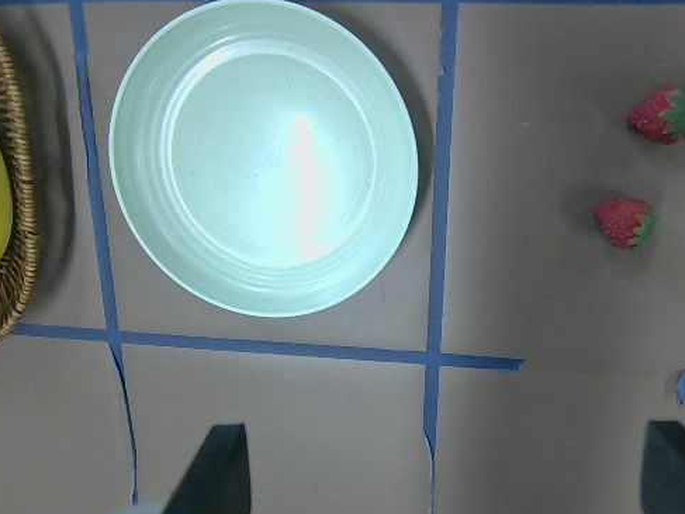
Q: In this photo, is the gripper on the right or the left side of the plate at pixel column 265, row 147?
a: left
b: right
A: b: right
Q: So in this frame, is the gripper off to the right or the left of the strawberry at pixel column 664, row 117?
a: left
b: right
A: a: left
